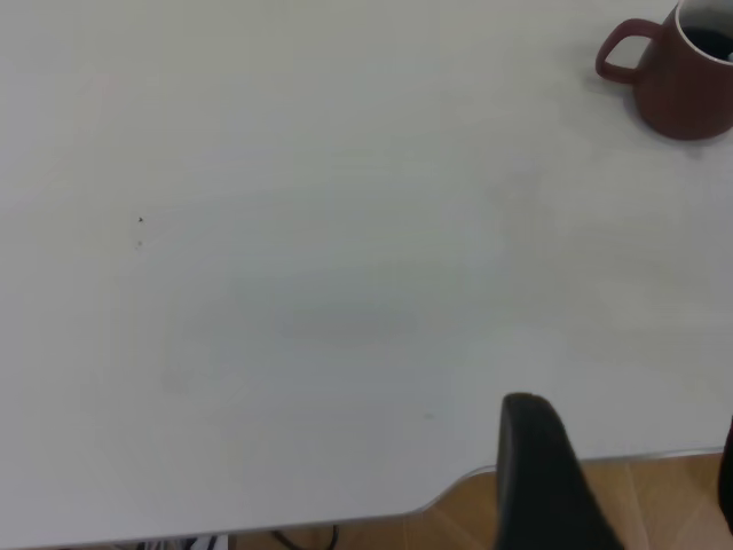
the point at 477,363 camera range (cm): 50
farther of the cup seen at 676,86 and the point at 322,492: cup seen at 676,86
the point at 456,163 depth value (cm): 57
